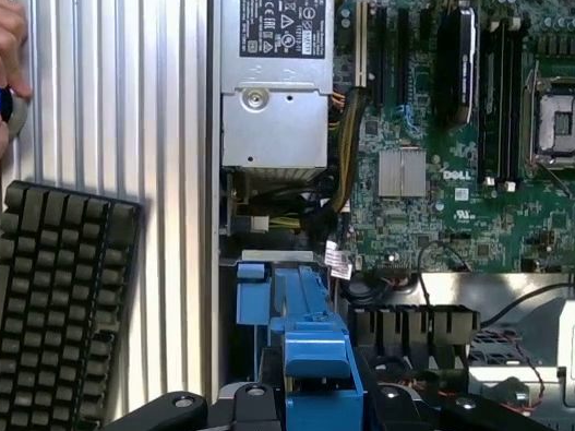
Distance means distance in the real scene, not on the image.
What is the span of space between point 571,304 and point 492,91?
0.195 metres

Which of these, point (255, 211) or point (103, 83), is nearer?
point (255, 211)

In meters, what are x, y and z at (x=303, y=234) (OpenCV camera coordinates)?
(0.014, 0.016, 0.365)

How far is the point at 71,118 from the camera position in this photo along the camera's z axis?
420mm

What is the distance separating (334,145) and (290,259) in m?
0.155

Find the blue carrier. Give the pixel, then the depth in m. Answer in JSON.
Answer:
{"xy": [319, 383], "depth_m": 0.117}

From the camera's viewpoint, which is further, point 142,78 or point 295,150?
point 142,78

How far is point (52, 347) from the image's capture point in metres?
0.392

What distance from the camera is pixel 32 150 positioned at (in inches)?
16.44

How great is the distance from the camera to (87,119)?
42.1 cm

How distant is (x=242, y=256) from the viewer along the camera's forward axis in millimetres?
268

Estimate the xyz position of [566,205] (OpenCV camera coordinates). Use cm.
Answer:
(27.0, -0.9, 41.6)

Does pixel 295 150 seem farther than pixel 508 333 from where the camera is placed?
No

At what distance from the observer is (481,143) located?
0.408m

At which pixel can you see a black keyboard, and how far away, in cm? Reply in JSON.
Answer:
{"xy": [51, 323], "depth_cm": 38.7}

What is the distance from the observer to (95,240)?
390 mm

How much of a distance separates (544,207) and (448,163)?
0.104m

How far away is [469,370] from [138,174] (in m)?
0.346

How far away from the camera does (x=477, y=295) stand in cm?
42.8
